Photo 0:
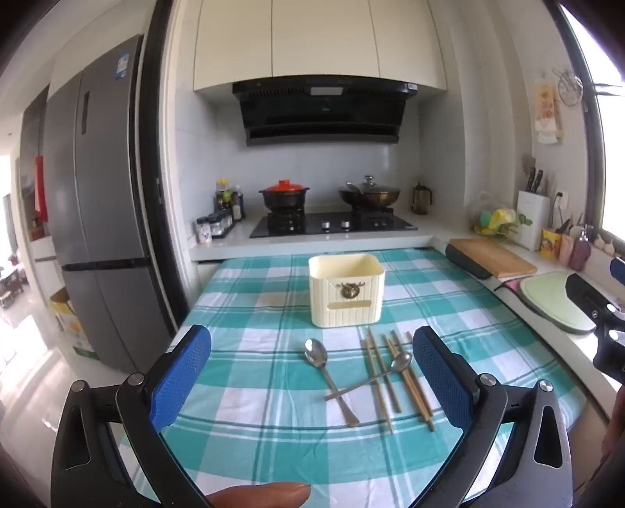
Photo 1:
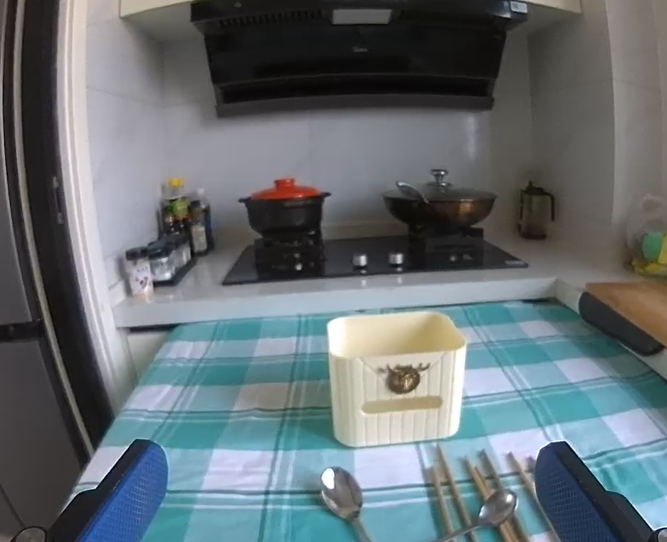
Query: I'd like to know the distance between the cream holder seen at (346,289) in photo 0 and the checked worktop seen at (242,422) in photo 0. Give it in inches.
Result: The checked worktop seen at (242,422) in photo 0 lies at a distance from the cream holder seen at (346,289) in photo 0 of about 12.7 inches.
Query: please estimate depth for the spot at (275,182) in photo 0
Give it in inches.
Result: The spot at (275,182) in photo 0 is at a depth of 54.6 inches.
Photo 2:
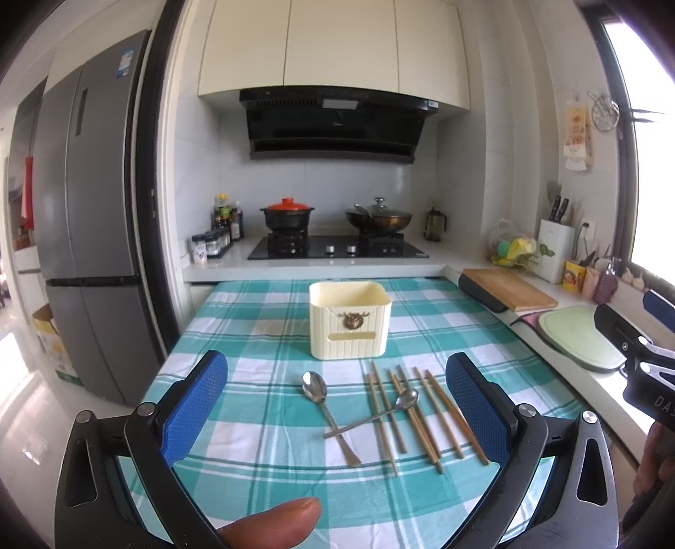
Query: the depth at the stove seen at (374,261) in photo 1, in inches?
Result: The camera sees the stove seen at (374,261) in photo 1 at a depth of 44.0 inches.
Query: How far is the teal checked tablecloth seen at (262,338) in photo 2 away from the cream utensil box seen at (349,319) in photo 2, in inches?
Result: The distance from the teal checked tablecloth seen at (262,338) in photo 2 to the cream utensil box seen at (349,319) in photo 2 is 9.2 inches.
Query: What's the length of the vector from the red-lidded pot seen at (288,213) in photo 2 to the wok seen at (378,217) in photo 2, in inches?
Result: Between the red-lidded pot seen at (288,213) in photo 2 and the wok seen at (378,217) in photo 2, the distance is 15.0 inches.
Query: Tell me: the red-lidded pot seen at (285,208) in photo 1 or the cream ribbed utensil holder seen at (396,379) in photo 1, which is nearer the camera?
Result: Of the red-lidded pot seen at (285,208) in photo 1 and the cream ribbed utensil holder seen at (396,379) in photo 1, the camera is closer to the cream ribbed utensil holder.
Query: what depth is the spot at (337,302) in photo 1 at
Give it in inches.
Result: The spot at (337,302) in photo 1 lies at roughly 36.5 inches from the camera.
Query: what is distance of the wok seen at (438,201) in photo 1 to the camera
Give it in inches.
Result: Looking through the camera, the wok seen at (438,201) in photo 1 is about 41.7 inches away.
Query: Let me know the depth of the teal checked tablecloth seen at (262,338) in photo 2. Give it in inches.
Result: The distance from the camera to the teal checked tablecloth seen at (262,338) in photo 2 is 23.4 inches.
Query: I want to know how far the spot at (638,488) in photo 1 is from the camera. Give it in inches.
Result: Along the camera's viewing axis, the spot at (638,488) in photo 1 is 14.3 inches out.
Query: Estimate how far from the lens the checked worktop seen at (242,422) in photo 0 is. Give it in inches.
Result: The estimated depth of the checked worktop seen at (242,422) in photo 0 from the camera is 11.9 inches.
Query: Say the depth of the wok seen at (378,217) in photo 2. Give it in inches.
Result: From where the picture was taken, the wok seen at (378,217) in photo 2 is about 41.7 inches away.
